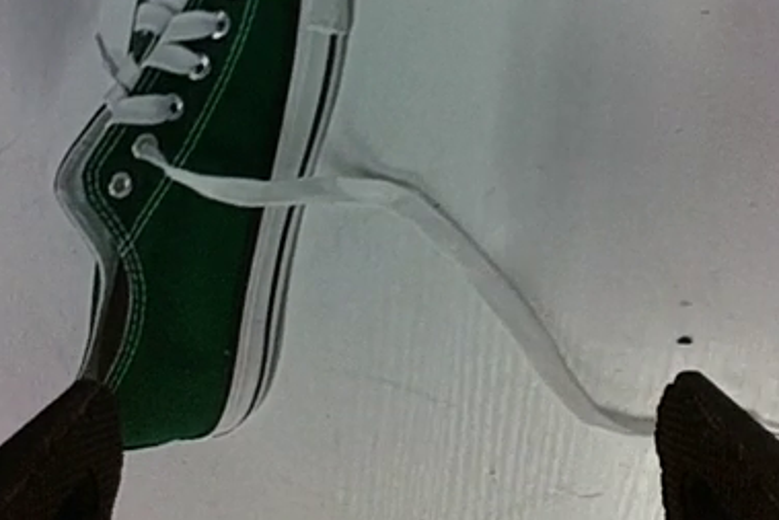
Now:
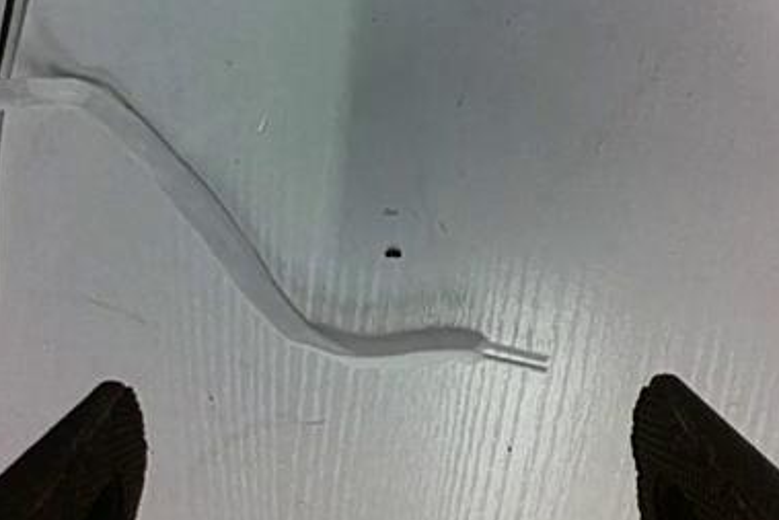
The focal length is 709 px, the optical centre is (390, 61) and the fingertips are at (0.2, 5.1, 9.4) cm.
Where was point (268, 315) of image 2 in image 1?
[562, 397]
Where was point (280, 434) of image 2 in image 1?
[556, 506]
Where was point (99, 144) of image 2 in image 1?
[405, 240]
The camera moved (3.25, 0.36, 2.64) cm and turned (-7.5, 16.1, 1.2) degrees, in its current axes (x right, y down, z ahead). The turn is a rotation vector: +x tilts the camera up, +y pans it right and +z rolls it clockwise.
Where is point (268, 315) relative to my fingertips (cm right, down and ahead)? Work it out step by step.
Same point in image 1: (562, 397)
Lens distortion: too large to triangulate
Estimated depth ~ 20.4 cm
Right of the camera ~ -3.7 cm
Down from the camera ~ 7.7 cm
From the fingertips = (right, down, depth) - fingertips = (-3.7, 7.7, 20.4) - (0.2, 5.1, 9.4) = (-3.9, 2.6, 11.0) cm
Between the fingers? no
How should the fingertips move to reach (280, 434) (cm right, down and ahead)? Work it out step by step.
Same point in image 1: (556, 506)
Lens distortion: too large to triangulate
Estimated depth ~ 20.3 cm
Right of the camera ~ -3.5 cm
Down from the camera ~ 11.9 cm
From the fingertips = (right, down, depth) - fingertips = (-3.5, 11.9, 20.3) - (0.2, 5.1, 9.4) = (-3.7, 6.8, 10.9) cm
Between the fingers? no
